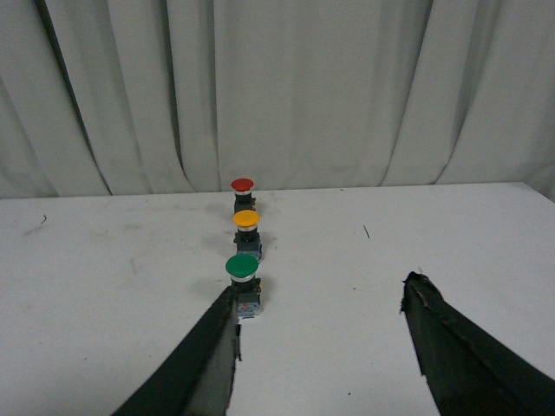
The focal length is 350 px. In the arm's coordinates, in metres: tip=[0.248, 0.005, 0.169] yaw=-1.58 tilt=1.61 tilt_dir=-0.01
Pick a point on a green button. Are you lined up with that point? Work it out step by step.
Green button: at (241, 266)
Where the gripper would land, going straight down: below the image
Gap right in the image ≈ -0.055 m
Gap up in the image ≈ 0.247 m
Image right, in the arm's axes = (cos(yaw), sin(yaw)) = (cos(-1.58), sin(-1.58)) = (-0.009, -1.000)
Image up, in the arm's axes = (-sin(yaw), cos(yaw)) = (1.000, -0.009)
Move = gap right × image right + gap up × image up = -0.055 × (-0.009, -1.000) + 0.247 × (1.000, -0.009) = (0.247, 0.053) m
Target = tip + move = (0.248, 0.005) + (0.247, 0.053) = (0.495, 0.058) m
Distance to move = √(0.247² + 0.053²) = 0.253 m
Lined up (within 0.02 m)? 0.253 ≥ 0.02, so no
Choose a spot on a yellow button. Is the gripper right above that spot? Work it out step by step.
Yellow button: at (246, 219)
Where the gripper would land, going straight down: below the image
Gap right in the image ≈ -0.057 m
Gap up in the image ≈ 0.346 m
Image right, in the arm's axes = (cos(yaw), sin(yaw)) = (cos(-1.58), sin(-1.58)) = (-0.009, -1.000)
Image up, in the arm's axes = (-sin(yaw), cos(yaw)) = (1.000, -0.009)
Move = gap right × image right + gap up × image up = -0.057 × (-0.009, -1.000) + 0.346 × (1.000, -0.009) = (0.347, 0.054) m
Target = tip + move = (0.248, 0.005) + (0.347, 0.054) = (0.595, 0.059) m
Distance to move = √(0.347² + 0.054²) = 0.351 m
Lined up (within 0.02 m)? 0.351 ≥ 0.02, so no
